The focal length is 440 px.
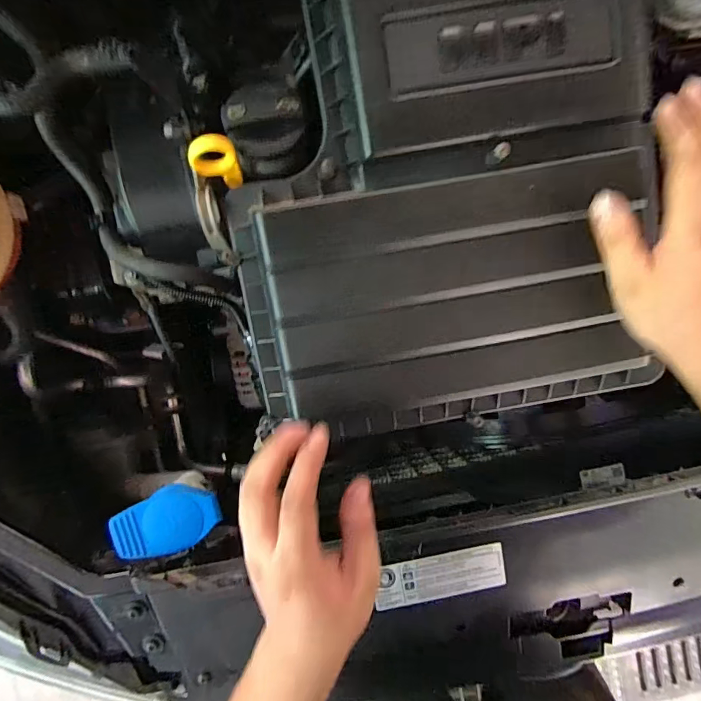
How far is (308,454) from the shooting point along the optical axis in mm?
273

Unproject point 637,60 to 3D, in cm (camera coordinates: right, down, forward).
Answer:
(21.0, -21.2, 32.2)

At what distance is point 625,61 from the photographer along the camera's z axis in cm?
32.0

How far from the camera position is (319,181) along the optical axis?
0.344 metres

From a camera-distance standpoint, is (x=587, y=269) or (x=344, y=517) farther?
(x=587, y=269)

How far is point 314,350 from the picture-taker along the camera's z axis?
0.358 meters

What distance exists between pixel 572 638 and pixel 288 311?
1.649 ft

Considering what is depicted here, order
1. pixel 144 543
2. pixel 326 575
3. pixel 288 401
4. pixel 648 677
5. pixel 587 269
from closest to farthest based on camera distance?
pixel 326 575 → pixel 587 269 → pixel 288 401 → pixel 144 543 → pixel 648 677

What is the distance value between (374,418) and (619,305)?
7.96 inches

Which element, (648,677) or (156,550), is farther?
(648,677)

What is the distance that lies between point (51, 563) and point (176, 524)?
146mm

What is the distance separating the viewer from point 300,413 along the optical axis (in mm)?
368

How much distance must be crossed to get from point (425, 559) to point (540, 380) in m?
0.205

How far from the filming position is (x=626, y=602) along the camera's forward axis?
0.476m

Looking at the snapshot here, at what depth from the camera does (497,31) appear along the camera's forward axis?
0.303 m

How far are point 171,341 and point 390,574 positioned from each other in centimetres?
41.1

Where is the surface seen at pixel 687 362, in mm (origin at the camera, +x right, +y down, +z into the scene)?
(223, 8, 292)

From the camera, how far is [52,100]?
0.330 m

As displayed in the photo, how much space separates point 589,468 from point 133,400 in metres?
0.617

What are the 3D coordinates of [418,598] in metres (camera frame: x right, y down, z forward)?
(0.067, 0.245, 0.436)

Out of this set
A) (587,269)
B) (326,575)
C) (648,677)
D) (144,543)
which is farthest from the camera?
(648,677)

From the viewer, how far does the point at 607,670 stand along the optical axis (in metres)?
1.383

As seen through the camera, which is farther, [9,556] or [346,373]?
[9,556]
